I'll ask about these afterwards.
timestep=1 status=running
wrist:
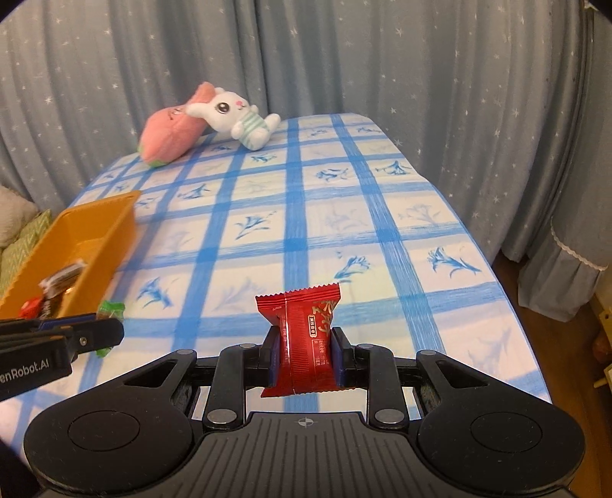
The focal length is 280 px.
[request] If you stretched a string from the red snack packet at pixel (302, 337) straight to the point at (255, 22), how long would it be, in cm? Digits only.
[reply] 81.5
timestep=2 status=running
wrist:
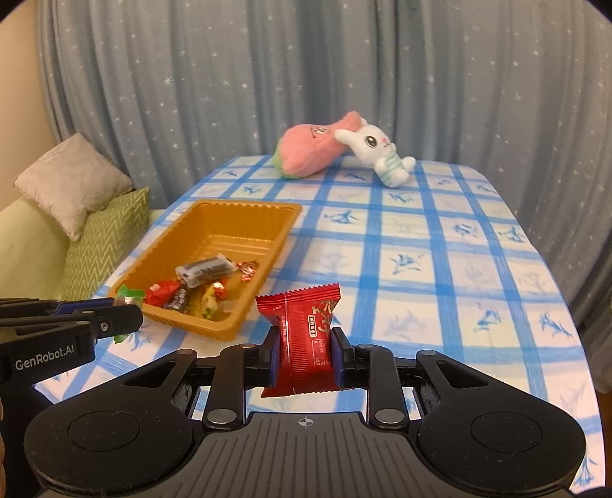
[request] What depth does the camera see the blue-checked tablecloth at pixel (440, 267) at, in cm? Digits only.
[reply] 41.3
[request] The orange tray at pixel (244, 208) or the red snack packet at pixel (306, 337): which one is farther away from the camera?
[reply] orange tray
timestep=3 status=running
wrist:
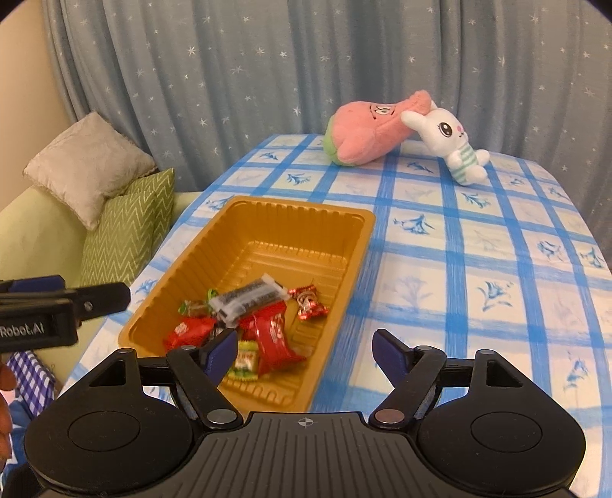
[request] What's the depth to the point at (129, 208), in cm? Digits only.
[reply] 78.0
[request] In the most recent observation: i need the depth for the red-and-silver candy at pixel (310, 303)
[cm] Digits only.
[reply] 31.4
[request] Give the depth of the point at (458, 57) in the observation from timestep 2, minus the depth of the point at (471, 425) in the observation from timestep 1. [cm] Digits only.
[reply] 53.8
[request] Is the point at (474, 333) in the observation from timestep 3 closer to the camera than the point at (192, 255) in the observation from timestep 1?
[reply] Yes.
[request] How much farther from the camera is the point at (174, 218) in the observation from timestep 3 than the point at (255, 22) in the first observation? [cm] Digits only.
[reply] 40.9
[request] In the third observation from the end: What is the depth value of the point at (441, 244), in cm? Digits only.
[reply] 32.1
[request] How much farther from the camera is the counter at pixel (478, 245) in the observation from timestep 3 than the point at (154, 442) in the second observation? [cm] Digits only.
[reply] 32.3
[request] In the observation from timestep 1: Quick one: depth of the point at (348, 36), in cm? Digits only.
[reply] 61.6
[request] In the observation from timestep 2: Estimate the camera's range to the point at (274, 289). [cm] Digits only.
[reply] 40.8
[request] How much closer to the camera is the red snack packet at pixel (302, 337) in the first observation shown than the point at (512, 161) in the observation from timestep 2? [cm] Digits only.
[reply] 57.8
